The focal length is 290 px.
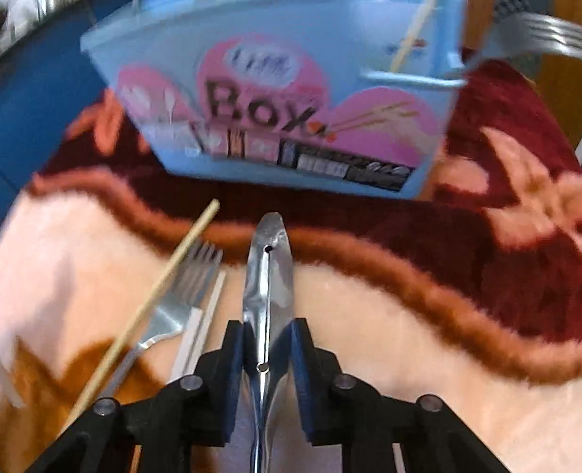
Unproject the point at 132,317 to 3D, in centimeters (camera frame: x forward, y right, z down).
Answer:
(13.5, -8.5, 4.3)

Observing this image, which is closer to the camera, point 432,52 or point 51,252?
point 432,52

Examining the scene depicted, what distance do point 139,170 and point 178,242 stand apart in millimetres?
92

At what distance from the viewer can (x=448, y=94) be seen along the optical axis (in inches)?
3.77

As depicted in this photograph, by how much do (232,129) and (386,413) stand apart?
139 mm

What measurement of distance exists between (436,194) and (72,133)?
396 mm

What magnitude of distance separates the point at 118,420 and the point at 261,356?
0.208 ft

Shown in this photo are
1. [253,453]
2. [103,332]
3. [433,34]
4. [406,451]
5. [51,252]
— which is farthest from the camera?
[51,252]

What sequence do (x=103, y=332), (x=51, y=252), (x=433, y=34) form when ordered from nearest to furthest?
(x=433, y=34) < (x=103, y=332) < (x=51, y=252)

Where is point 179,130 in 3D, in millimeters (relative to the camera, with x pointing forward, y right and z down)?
(150, -63, -63)

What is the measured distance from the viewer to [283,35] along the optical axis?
3.45 inches

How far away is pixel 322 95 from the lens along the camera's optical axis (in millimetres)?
110

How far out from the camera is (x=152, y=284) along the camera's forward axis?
0.145m

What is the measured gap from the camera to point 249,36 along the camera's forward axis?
0.090 m

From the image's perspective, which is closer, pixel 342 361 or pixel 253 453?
pixel 253 453

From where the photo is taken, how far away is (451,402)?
9.8 centimetres

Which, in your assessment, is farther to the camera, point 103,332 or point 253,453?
point 103,332

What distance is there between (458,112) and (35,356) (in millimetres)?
381

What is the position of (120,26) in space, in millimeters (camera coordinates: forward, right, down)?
(89, -74, -100)

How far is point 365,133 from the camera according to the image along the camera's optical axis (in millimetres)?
124

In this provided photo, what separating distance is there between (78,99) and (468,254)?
0.758 m

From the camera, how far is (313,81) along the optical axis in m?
0.105

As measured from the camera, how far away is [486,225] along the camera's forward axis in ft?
0.467
